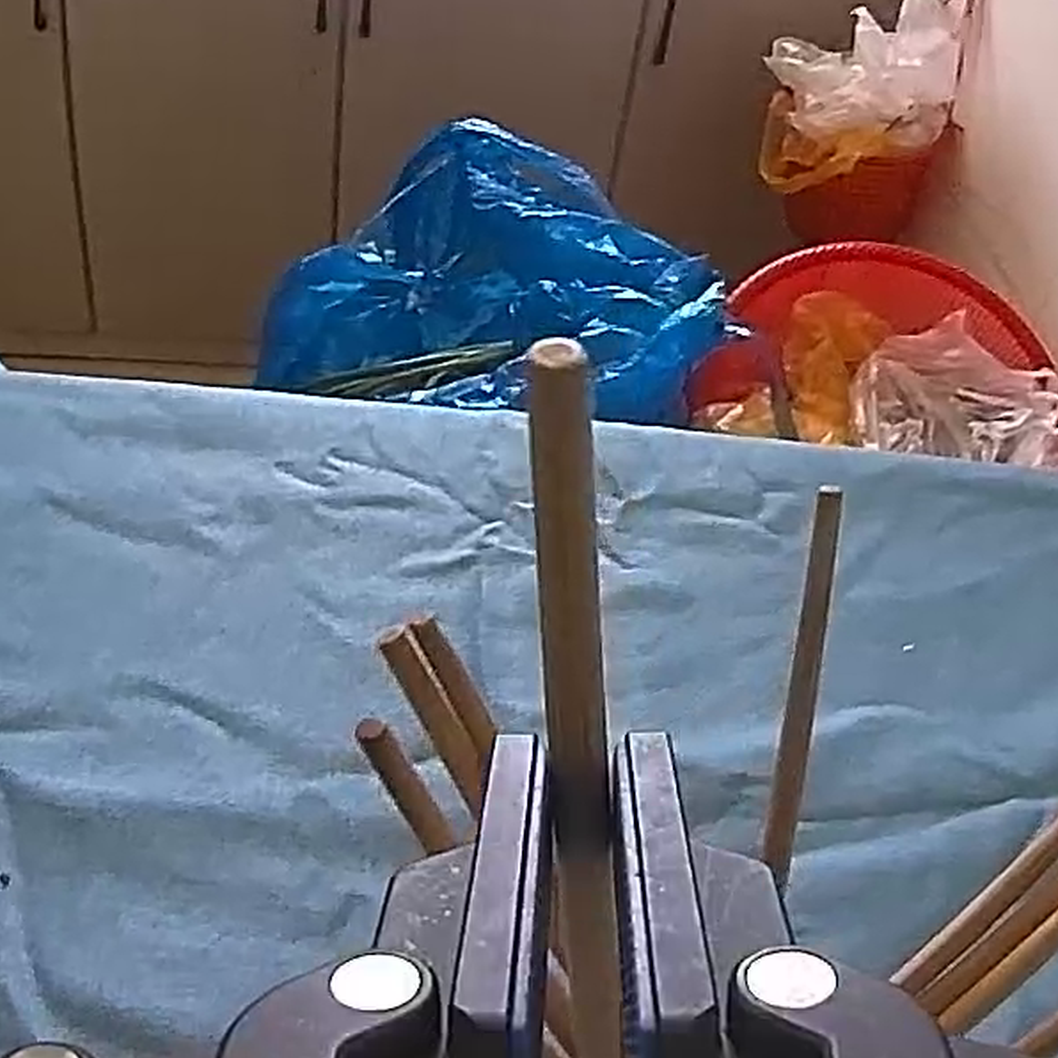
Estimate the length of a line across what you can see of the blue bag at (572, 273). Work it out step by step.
Physical span ≈ 29.2 cm
Edges: (318, 249), (725, 288)
Span in pixels = sqrt((725 - 318)^2 + (288 - 249)^2) = 409 px
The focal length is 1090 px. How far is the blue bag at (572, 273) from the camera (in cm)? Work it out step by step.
Distance from the camera = focal length * physical span / span in pixels = 1090 * 29.2 / 409 = 77.8 cm
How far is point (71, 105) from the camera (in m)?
1.252
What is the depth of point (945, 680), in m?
0.452
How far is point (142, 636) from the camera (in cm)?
39.7
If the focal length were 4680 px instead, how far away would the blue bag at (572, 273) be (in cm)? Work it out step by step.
Distance from the camera = focal length * physical span / span in pixels = 4680 * 29.2 / 409 = 334.1 cm
